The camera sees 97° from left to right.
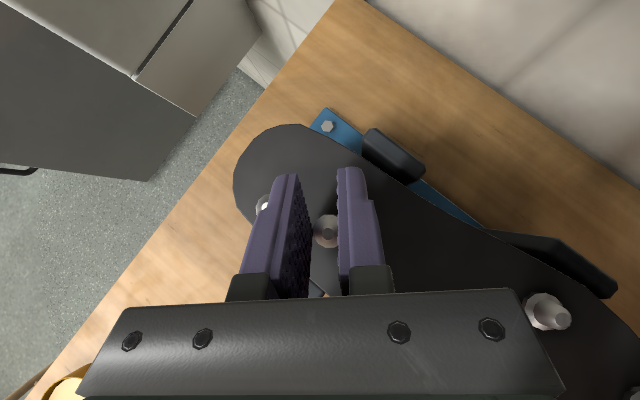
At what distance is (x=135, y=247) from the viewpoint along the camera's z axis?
4.172 feet

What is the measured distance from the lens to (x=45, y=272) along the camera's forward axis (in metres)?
1.32

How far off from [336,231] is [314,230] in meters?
0.01

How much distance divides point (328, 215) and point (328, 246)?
16 millimetres

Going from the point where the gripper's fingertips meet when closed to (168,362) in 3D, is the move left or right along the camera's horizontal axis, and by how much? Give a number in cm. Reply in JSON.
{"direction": "left", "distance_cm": 3.5}

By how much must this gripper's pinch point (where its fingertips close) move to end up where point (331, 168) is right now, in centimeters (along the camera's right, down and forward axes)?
(0.4, -1.9, 2.4)

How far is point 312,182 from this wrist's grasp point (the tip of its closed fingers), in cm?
2.8

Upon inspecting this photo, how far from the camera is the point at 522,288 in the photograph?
137mm

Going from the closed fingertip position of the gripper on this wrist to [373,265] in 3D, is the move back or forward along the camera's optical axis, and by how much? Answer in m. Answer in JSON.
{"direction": "back", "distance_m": 0.054}

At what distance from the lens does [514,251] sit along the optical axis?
13.9cm

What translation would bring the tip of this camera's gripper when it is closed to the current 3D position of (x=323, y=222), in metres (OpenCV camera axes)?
(0.000, 0.010, 0.007)

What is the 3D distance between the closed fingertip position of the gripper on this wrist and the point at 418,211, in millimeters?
52

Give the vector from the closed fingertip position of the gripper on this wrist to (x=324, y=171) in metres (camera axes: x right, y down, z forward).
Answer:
(0.001, -0.017, 0.025)

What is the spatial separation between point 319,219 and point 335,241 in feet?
0.04

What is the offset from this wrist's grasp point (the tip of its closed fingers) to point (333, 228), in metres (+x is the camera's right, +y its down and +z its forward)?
(0.005, 0.012, 0.004)

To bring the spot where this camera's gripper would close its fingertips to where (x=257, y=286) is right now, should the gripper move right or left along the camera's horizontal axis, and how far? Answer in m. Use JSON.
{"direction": "left", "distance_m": 0.019}

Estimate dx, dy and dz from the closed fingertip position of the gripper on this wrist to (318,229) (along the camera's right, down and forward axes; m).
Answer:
(-0.003, 0.013, 0.007)

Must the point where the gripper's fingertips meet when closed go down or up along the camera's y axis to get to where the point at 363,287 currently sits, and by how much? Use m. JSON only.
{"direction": "down", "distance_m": 0.021}

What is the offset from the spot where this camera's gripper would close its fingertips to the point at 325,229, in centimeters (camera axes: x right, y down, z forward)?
(0.1, 1.3, 0.4)

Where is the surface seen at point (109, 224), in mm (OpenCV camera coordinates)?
(-963, 112, 1292)
